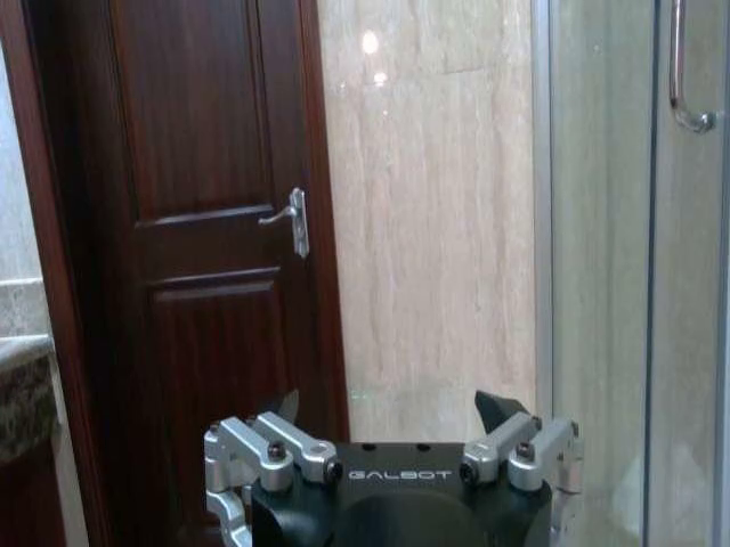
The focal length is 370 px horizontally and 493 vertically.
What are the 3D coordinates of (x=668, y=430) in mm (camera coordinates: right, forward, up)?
(434, 536, -164)

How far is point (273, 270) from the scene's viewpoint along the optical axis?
109.8cm

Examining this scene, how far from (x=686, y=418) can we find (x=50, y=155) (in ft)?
4.744

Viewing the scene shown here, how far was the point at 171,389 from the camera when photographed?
3.825ft

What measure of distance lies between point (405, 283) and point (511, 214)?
0.969 feet

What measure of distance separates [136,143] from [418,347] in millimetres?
931

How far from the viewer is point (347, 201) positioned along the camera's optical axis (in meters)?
0.959

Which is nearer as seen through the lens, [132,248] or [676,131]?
[676,131]

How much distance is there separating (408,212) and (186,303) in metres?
0.711

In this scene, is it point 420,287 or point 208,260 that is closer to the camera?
point 420,287

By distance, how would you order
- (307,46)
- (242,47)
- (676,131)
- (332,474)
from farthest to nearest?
(242,47) > (307,46) > (676,131) > (332,474)

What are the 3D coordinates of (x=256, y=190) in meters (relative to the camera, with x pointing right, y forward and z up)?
(-0.333, 1.075, 0.195)

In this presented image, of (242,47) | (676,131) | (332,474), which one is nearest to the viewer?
(332,474)

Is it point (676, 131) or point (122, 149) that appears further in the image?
point (122, 149)

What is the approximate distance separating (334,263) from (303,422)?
0.416 meters

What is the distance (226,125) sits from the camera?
1.058 metres

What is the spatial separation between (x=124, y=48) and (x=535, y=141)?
3.746 feet

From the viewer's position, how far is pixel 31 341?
100.7 centimetres

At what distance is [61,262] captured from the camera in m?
1.013

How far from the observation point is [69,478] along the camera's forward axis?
43.83 inches

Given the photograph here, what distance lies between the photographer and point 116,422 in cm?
116.2

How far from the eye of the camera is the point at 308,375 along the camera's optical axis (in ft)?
3.700

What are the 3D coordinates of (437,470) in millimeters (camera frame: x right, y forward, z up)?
(25, 136, -53)
